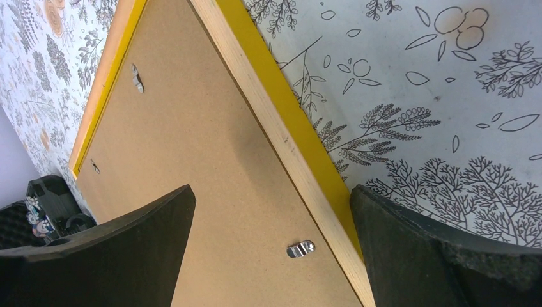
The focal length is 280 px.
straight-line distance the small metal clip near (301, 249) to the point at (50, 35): 40.3 centimetres
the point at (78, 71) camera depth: 32.9 centimetres
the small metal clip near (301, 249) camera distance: 17.2 centimetres
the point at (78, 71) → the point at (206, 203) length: 25.0 centimetres
